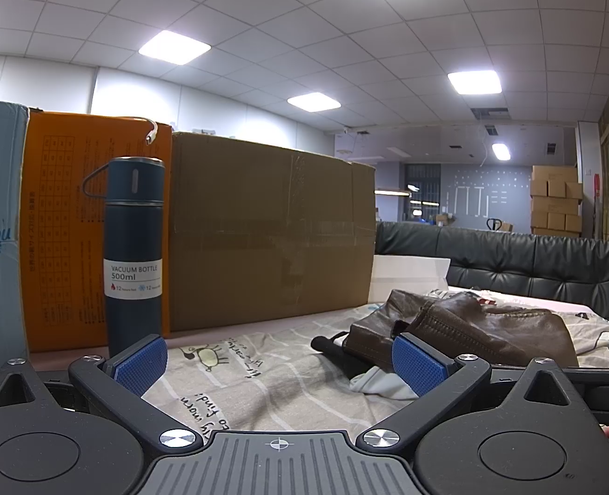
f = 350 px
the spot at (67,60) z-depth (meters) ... 2.86
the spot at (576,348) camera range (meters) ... 0.31
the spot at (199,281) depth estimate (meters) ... 0.44
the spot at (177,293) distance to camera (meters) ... 0.42
